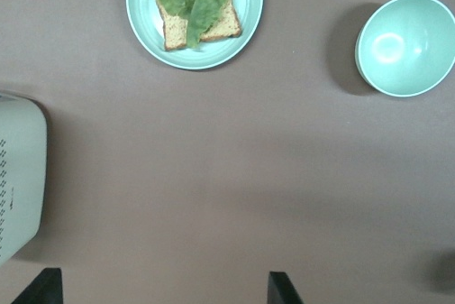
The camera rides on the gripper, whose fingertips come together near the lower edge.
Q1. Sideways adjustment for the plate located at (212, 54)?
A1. Right 4.7 centimeters

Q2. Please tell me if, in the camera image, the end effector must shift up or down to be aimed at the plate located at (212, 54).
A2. Up

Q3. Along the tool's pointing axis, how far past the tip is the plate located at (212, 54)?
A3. 38.8 centimeters

